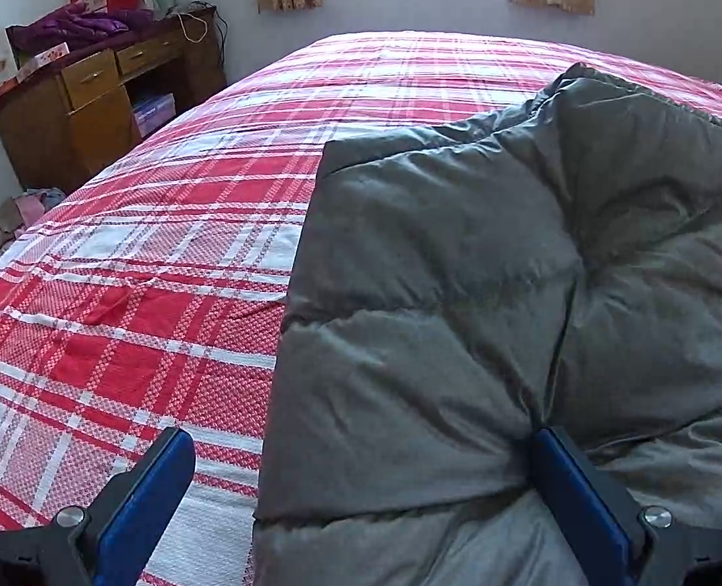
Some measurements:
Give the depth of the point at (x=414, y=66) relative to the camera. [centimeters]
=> 60.2
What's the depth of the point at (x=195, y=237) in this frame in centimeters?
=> 25.2
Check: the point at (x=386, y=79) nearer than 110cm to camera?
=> yes
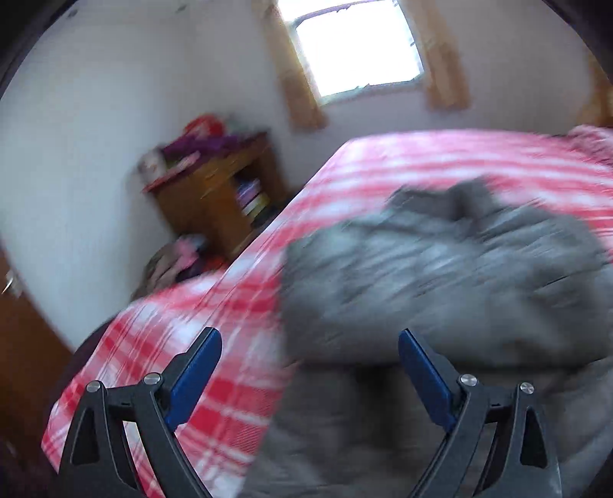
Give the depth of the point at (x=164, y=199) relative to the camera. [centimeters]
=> 146.4
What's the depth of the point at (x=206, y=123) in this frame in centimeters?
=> 168.4
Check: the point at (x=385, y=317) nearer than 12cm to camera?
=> no
